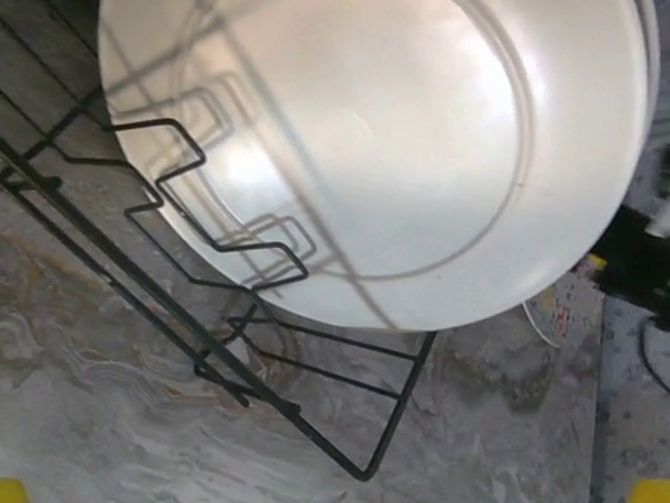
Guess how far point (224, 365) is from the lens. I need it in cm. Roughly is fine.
37cm
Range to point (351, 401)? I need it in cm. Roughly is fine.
46cm
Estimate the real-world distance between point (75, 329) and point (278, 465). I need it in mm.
171mm
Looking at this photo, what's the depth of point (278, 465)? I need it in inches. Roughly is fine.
16in
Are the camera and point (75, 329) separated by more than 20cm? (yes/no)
yes
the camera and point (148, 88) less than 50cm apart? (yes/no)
yes
